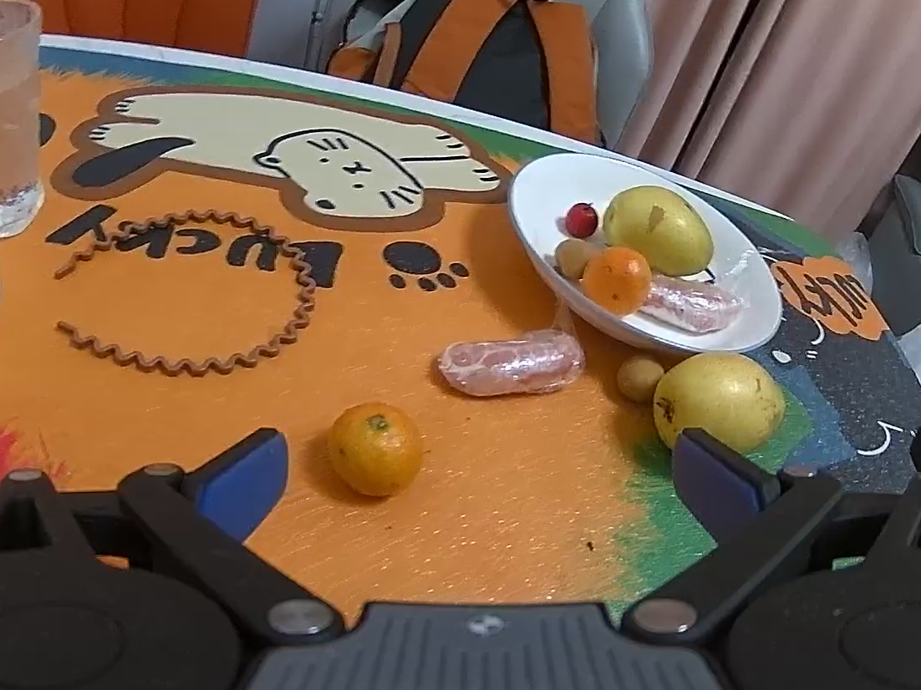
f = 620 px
How far does the camera sit from the cartoon-cat table mat at column 473, row 523? Answer in a sentence.
Answer:
I'd say 26.0 cm.
Give me the width of the loose mandarin at column 375, row 448, please. Tell me briefly.
Answer:
About 4.0 cm across.
Between the loose mandarin at column 375, row 448 and the cartoon-cat table mat at column 473, row 523, how far is it? Tell me briefly.
Answer:
Around 5.9 cm.
Let me know the depth of the loose mandarin at column 375, row 448. Answer in a sentence.
Answer:
That's 23.9 cm.
